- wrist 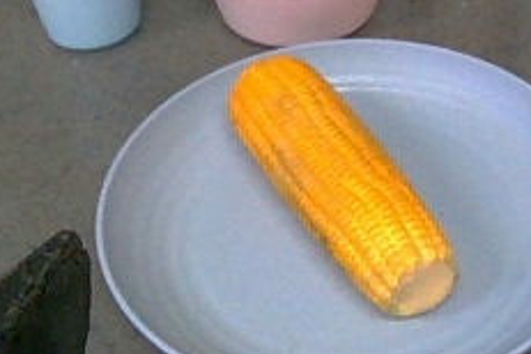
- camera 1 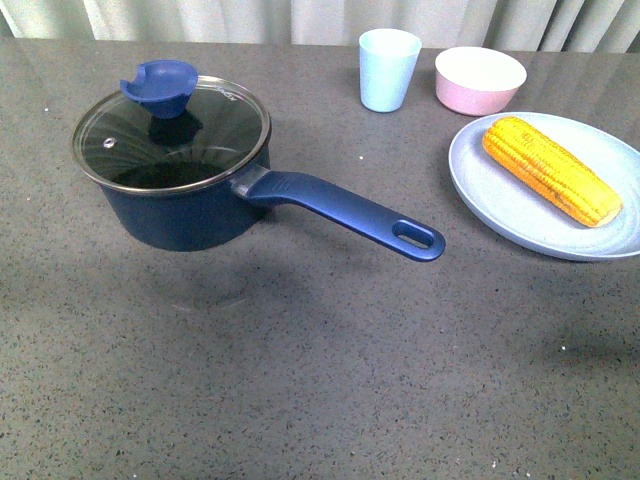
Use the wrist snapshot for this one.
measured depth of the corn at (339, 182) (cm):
38.3
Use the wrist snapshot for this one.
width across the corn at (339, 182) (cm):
4.5
